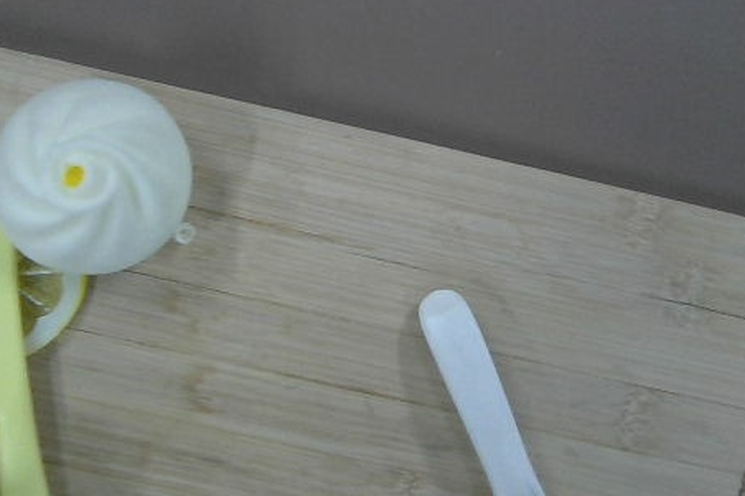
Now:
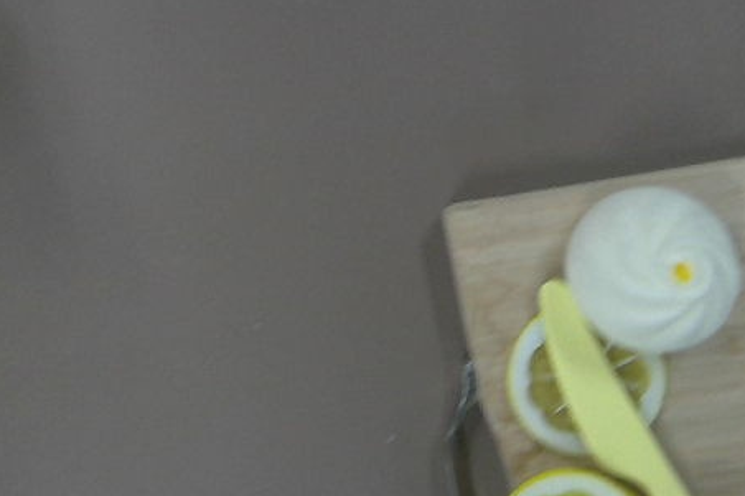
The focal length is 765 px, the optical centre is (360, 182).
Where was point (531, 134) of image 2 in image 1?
[77, 3]
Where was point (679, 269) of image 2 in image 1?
[74, 171]
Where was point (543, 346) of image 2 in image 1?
out of view
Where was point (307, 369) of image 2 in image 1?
out of view
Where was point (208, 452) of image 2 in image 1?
out of view
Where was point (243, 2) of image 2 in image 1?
out of view
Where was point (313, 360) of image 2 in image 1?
out of view
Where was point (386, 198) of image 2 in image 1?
out of view
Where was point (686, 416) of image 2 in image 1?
[88, 358]
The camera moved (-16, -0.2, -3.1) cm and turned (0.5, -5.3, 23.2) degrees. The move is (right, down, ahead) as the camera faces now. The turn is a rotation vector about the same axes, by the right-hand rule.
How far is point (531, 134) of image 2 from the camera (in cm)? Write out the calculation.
Match in image 1: (77, 3)
Lens distortion: small
With the camera's turn undone = (77, 3) rotated by (-0.5, 5.3, -23.2) degrees = (109, 123)
Shift in x = 109 − 531 = -422 px
Pixels from centre = 109 − 360 = -251 px
Depth = (focal length × move right − pixels from centre × move ahead) / shift = (765 × (-16) − (-251) × (-3.1)) / (-422) = (-12240 − 778.1) / (-422) = -13018.1 / (-422) = 30.8 cm
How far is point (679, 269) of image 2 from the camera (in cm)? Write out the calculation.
Match in image 1: (74, 171)
Lens distortion: small
With the camera's turn undone = (74, 171) rotated by (-0.5, 5.3, -23.2) degrees = (170, 274)
Shift in x = 170 − 679 = -509 px
Pixels from centre = 170 − 360 = -190 px
Depth = (focal length × move right − pixels from centre × move ahead) / shift = (765 × (-16) − (-190) × (-3.1)) / (-509) = (-12240 − 589) / (-509) = -12829 / (-509) = 25.2 cm
